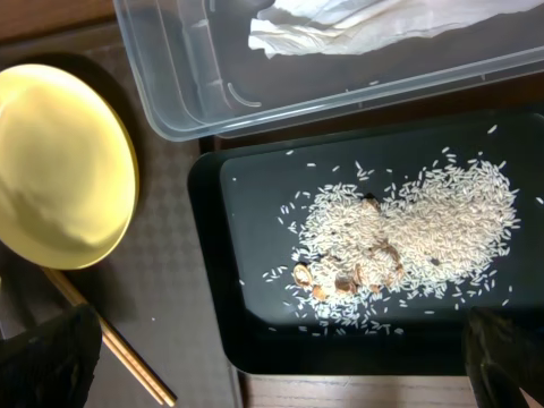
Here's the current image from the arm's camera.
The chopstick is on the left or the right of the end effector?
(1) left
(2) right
1
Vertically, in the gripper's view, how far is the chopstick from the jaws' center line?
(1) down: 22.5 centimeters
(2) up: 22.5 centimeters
1
